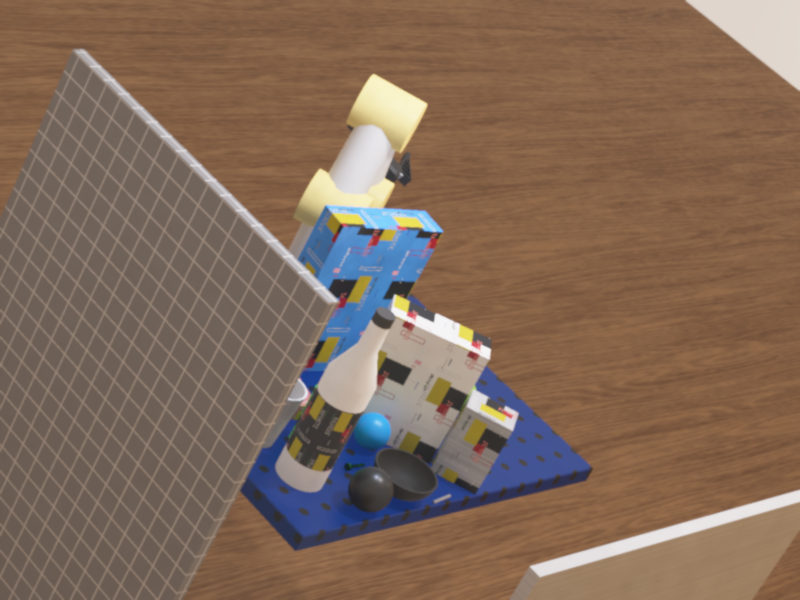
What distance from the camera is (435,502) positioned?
11.122 ft

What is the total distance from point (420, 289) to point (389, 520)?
216.9 cm

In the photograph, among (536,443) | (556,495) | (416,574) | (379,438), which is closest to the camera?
(379,438)

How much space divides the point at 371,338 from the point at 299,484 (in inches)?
10.04

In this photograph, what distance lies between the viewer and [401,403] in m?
3.434

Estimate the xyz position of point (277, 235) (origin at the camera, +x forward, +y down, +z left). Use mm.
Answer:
(5357, -153, 291)

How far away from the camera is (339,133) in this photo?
599.2 cm

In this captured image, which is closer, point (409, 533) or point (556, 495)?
point (409, 533)

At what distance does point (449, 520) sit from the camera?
465.8 centimetres

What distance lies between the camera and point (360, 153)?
3562 mm

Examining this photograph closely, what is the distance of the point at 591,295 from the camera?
5.861 metres

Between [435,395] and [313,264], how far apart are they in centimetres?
27.2

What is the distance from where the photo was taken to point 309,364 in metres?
3.537

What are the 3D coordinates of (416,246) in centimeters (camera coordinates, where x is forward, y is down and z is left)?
(349.2, -8.3, -2.6)

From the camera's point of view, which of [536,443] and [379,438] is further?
[536,443]

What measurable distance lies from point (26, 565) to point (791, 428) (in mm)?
2963

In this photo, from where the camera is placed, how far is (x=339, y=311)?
137.50 inches
